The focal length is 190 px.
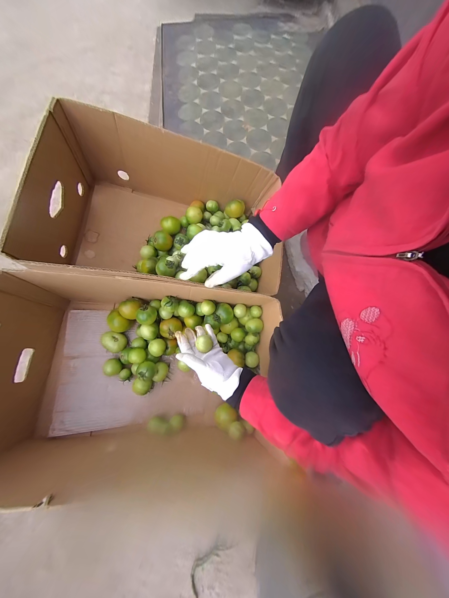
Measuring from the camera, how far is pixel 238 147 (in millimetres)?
779

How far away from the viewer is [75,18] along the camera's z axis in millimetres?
1058

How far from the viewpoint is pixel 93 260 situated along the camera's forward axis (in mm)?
520

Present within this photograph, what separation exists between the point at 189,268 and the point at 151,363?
27.7 cm

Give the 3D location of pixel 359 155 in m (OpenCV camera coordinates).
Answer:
(0.168, -0.179, 0.234)

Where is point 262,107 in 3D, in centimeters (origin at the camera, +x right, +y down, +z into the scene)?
(16.3, -83.2, 81.9)

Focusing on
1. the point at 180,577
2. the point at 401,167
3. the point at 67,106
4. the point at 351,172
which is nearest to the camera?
the point at 401,167

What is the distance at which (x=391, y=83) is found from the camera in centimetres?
18.6

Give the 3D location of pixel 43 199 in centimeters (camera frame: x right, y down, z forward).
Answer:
(-43.5, -23.9, 45.3)

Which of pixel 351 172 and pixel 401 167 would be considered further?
pixel 351 172

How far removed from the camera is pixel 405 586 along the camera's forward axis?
542 mm

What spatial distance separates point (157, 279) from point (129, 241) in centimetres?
29.1

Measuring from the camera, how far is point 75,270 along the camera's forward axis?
1.076 feet

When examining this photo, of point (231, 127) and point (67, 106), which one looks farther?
point (231, 127)

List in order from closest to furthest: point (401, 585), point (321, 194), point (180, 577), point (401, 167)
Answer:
1. point (401, 167)
2. point (321, 194)
3. point (180, 577)
4. point (401, 585)

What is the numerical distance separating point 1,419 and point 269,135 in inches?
45.64

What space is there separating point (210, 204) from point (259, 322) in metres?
0.40

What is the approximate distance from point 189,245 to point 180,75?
106.3cm

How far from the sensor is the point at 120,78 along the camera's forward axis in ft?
2.85

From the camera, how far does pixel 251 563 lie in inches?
18.39

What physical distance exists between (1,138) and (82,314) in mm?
951

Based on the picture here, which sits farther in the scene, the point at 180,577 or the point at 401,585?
the point at 401,585

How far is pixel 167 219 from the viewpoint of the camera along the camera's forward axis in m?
0.55
